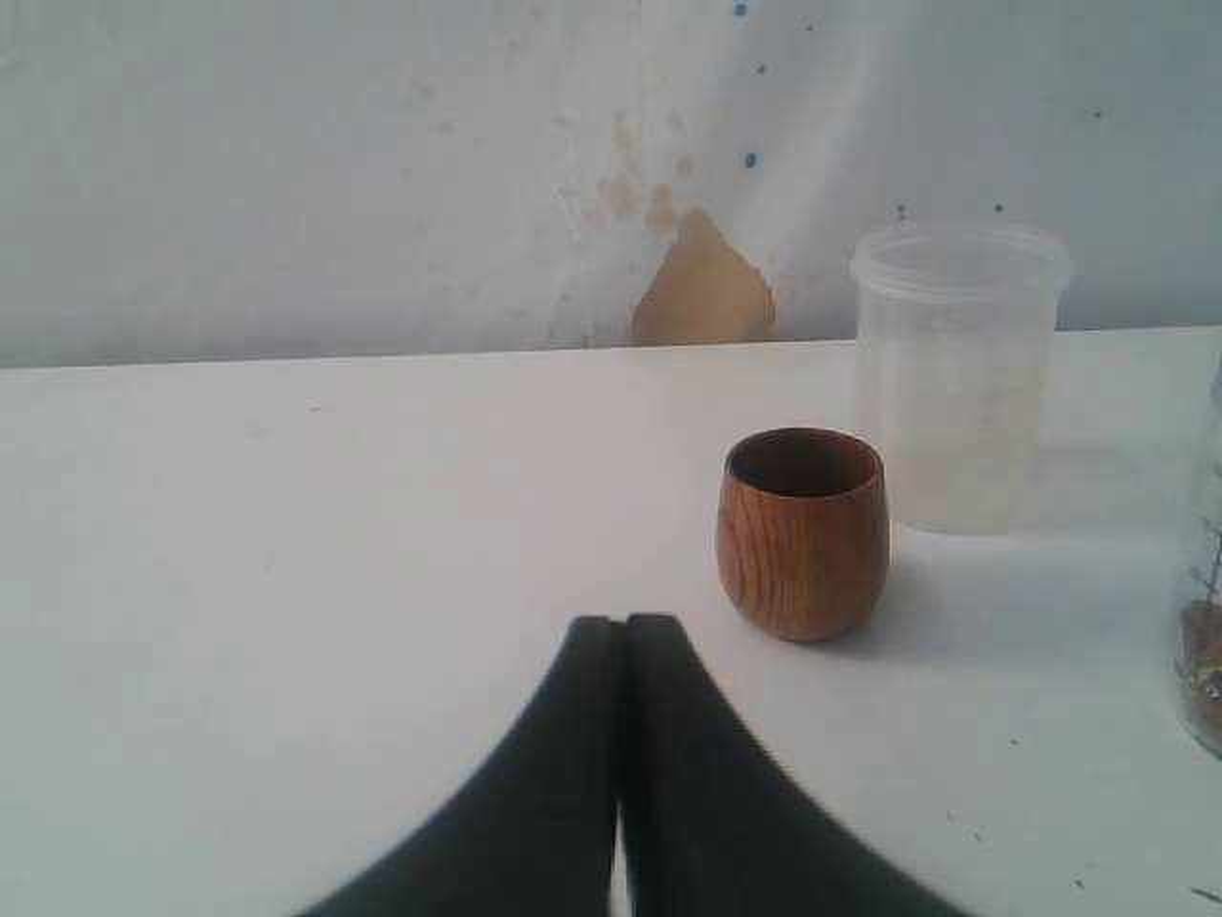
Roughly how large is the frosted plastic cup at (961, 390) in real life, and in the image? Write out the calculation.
Real size ≈ 17.0 cm
Edge pixels: (961, 220), (961, 532)
Size in pixels = 532 - 220 = 312 px
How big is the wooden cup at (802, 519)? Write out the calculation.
Real size ≈ 9.6 cm
Edge pixels: (802, 428), (802, 640)
Size in pixels = 640 - 428 = 212 px
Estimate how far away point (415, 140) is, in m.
0.740
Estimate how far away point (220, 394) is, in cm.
72.5
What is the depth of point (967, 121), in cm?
72.0
